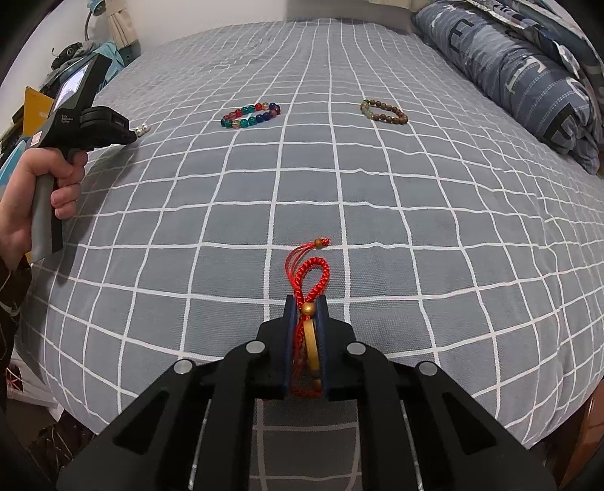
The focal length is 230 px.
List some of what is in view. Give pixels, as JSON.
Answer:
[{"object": "red cord bracelet", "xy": [310, 272]}]

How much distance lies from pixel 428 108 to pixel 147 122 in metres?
0.443

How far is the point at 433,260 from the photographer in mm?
146

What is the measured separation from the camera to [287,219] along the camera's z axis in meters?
0.161

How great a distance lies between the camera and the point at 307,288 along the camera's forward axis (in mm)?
134

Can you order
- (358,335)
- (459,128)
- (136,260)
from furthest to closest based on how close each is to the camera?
(459,128)
(136,260)
(358,335)

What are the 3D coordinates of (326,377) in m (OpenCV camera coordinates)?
(0.006, 0.040, 0.063)

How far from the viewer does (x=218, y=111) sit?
260 mm

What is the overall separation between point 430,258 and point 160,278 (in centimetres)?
18.7

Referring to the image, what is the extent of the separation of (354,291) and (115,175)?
11.36 inches

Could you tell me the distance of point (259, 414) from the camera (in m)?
0.092

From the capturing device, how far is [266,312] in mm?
126

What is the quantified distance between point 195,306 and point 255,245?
0.181 ft

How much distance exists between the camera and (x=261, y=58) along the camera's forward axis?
0.447 meters

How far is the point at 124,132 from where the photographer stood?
197 millimetres

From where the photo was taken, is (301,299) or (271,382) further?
(301,299)

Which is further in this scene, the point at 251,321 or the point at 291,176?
the point at 291,176

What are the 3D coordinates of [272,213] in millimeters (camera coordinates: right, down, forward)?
(-26, -23, 163)
